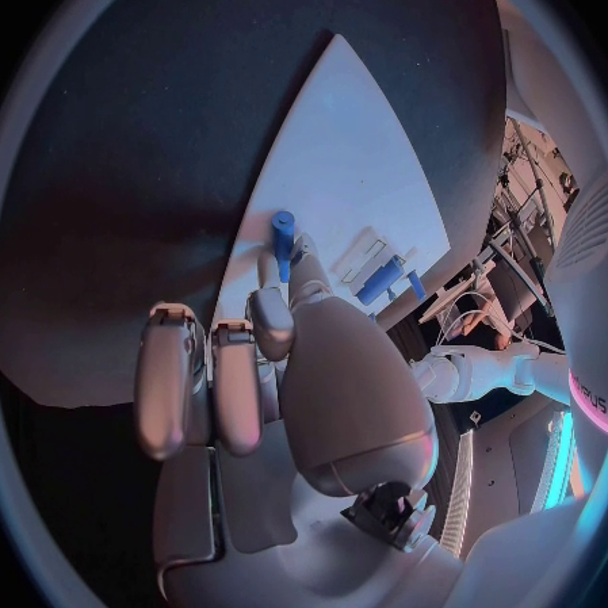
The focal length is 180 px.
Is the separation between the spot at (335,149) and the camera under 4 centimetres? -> nope
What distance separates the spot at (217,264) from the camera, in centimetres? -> 12.6 centimetres
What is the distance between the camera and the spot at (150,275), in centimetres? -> 10.3 centimetres
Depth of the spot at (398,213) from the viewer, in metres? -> 0.158 metres
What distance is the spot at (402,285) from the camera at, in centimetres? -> 31.8 centimetres
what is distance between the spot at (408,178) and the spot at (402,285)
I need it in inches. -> 8.8 inches
